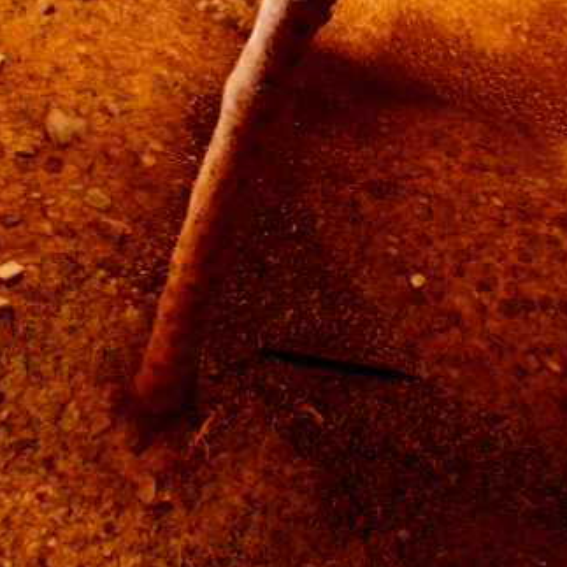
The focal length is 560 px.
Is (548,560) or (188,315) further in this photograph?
(548,560)

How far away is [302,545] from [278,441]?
0.94 metres

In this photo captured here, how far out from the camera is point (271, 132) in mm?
3654

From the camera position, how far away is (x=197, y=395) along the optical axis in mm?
5457

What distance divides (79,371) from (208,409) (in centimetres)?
114

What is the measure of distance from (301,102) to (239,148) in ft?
22.7

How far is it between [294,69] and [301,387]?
3.72 meters

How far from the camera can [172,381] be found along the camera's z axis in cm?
489

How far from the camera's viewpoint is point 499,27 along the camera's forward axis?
11.7 metres

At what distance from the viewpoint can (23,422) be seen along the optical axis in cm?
486

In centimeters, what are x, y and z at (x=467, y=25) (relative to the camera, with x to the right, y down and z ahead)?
(420, -586, 1161)

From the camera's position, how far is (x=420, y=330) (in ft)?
23.3

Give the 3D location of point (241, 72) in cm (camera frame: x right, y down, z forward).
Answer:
(-26, -134, 342)

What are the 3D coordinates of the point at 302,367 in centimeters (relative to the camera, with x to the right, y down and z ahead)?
(25, 87, 642)

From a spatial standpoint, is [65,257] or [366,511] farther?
[65,257]

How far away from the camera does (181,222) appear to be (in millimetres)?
7089

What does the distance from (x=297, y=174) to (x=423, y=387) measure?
3.94 metres

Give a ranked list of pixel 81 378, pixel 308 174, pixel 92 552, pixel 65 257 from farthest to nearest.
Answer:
pixel 308 174 → pixel 65 257 → pixel 81 378 → pixel 92 552

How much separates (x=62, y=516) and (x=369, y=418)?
2.91 m

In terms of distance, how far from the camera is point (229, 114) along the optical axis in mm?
3556

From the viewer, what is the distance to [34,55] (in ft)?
25.1

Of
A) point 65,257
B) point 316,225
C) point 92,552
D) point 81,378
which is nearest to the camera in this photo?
point 92,552

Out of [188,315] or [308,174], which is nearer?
[188,315]
